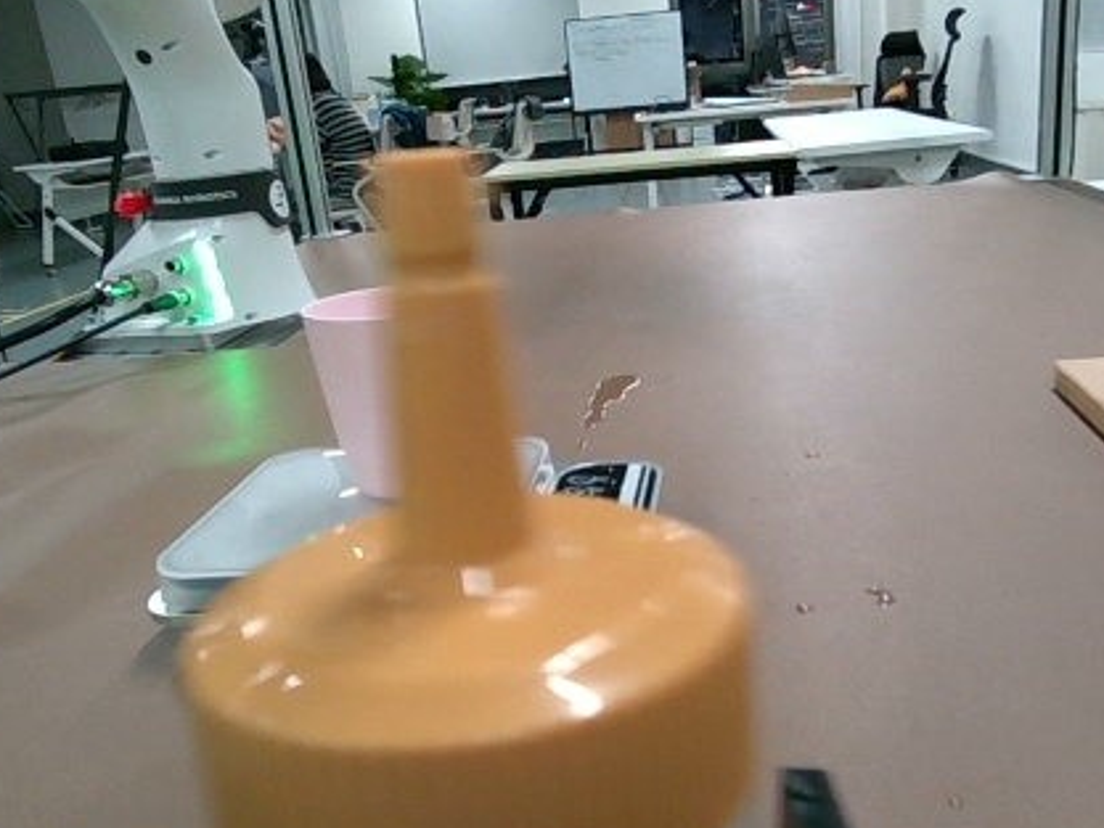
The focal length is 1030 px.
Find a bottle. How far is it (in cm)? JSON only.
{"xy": [475, 723], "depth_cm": 7.8}
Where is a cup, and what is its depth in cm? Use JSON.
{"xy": [348, 326], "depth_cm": 40.5}
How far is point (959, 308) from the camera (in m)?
0.845
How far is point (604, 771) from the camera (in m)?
0.078
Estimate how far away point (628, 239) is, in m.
1.329
